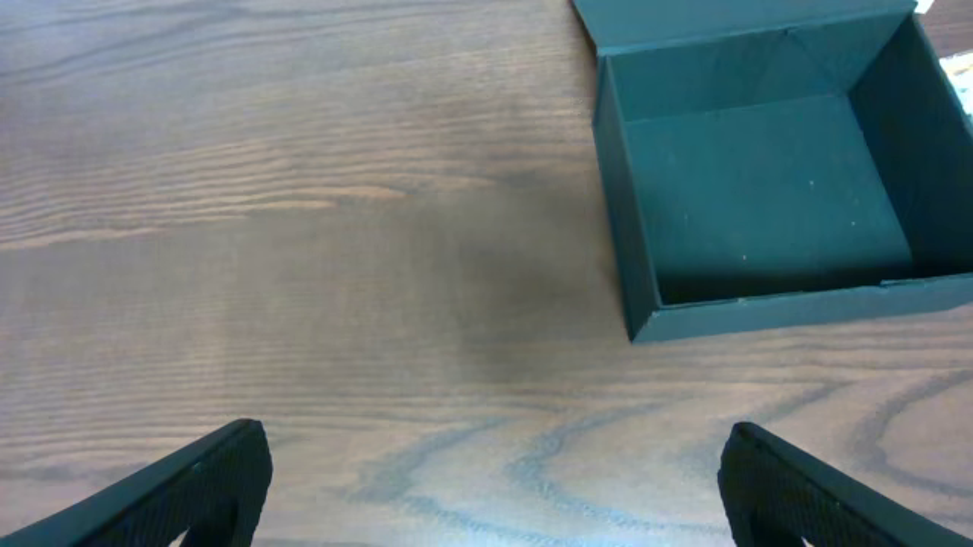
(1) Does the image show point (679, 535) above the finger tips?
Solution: No
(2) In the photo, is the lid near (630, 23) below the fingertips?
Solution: No
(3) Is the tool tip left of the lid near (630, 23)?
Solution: Yes
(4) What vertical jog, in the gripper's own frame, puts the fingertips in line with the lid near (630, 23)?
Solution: 80mm up
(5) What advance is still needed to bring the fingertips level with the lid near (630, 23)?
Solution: Around 400mm
